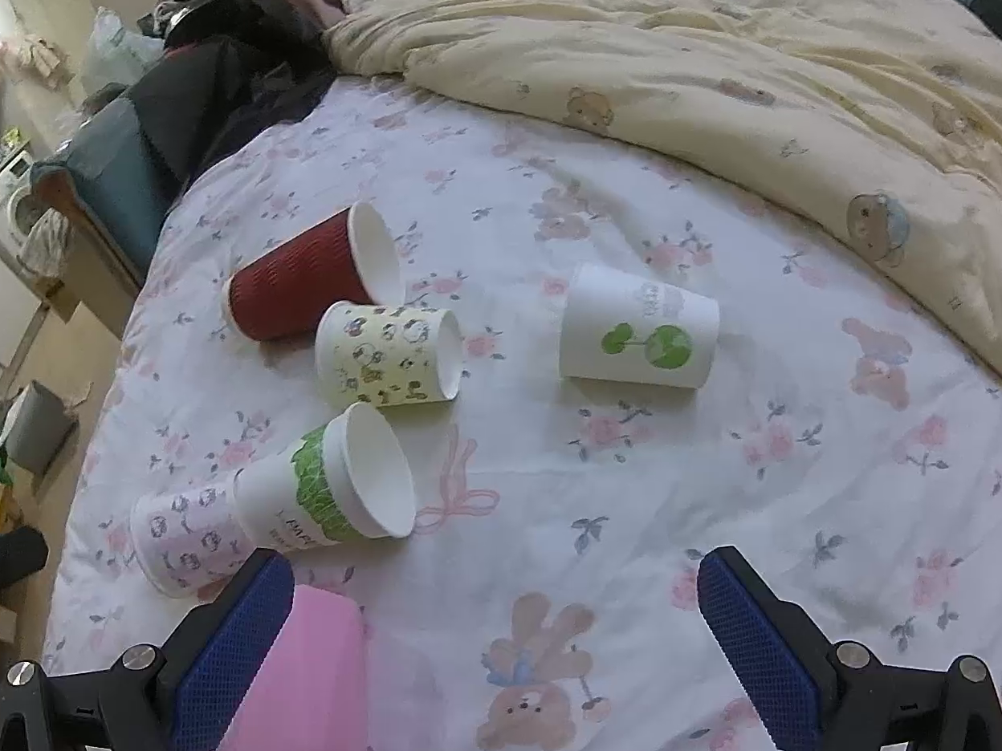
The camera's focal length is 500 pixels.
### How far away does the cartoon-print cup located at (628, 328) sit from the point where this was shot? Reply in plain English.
Around 9.6 inches.

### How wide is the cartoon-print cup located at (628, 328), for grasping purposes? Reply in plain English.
Around 2.2 inches, I'd say.

